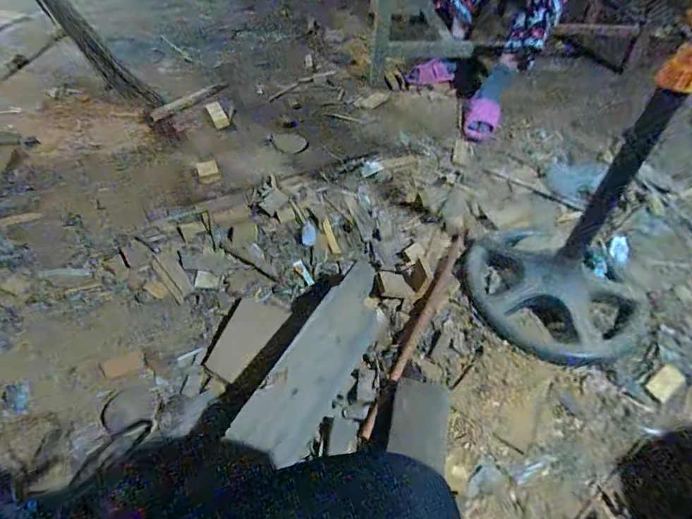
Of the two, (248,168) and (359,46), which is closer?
(248,168)

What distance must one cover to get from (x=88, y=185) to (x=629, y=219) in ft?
4.98

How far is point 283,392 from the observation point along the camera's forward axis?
68.8 centimetres

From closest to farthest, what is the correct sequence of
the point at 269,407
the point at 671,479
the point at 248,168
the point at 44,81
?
the point at 269,407 → the point at 671,479 → the point at 248,168 → the point at 44,81

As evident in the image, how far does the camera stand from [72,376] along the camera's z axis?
2.585ft

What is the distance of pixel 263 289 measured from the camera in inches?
37.54

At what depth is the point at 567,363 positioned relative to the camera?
0.88 meters

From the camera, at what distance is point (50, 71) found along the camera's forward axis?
4.946ft

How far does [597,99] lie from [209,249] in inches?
58.17

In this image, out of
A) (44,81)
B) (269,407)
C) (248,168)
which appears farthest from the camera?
(44,81)

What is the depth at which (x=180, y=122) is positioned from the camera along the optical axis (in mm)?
1349

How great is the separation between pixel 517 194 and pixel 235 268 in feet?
2.68

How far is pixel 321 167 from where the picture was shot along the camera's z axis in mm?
1252

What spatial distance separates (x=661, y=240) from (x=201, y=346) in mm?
1215

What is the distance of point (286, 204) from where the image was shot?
1.15 m

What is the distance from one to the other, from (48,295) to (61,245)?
0.495 ft

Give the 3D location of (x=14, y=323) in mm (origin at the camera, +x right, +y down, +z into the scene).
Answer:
(-687, 132, 822)

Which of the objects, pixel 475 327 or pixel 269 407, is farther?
pixel 475 327

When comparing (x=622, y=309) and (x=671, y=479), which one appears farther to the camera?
(x=622, y=309)

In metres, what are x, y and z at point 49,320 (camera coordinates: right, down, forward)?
(-0.627, 0.129, 0.843)

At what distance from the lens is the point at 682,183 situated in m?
1.29

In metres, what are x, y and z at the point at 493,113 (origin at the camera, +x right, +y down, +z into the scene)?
(0.498, -0.497, 1.427)

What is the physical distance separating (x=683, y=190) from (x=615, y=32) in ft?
2.35
